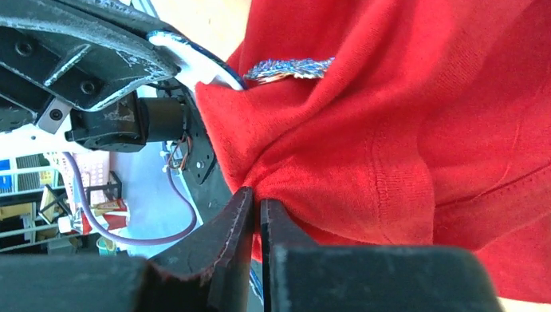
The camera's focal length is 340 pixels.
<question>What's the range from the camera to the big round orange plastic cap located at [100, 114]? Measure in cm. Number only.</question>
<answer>No big round orange plastic cap in this image.</answer>
<question>Locate the garment with one point.</question>
<answer>[415, 124]</answer>
<question>Compute the depth of the point at [110, 45] in camera coordinates. Measure in cm. Number only.</question>
<answer>12</answer>
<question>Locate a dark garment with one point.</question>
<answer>Dark garment not found.</answer>
<question>Camera-to-point at [504, 91] range? Measure in cm. Number only.</question>
<answer>16</answer>
